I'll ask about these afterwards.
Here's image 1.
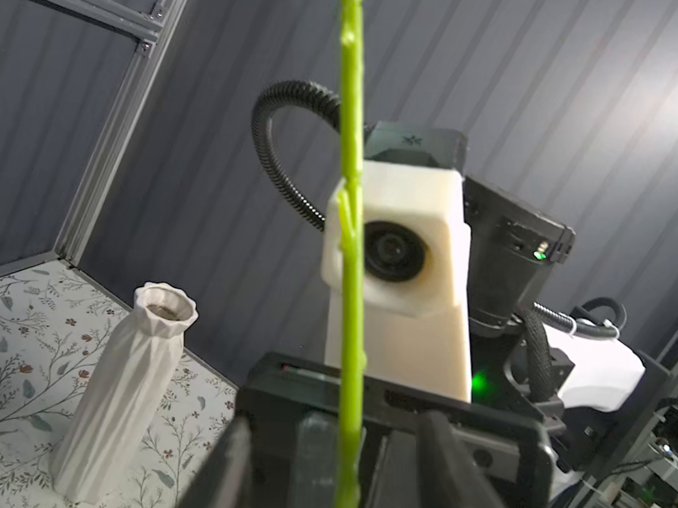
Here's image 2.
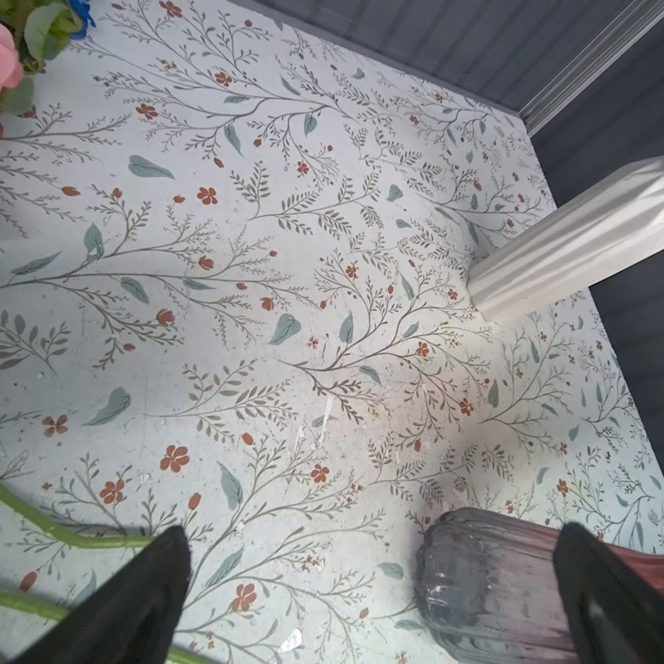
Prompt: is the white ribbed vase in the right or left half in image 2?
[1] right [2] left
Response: [1]

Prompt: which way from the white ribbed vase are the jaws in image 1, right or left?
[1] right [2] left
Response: [1]

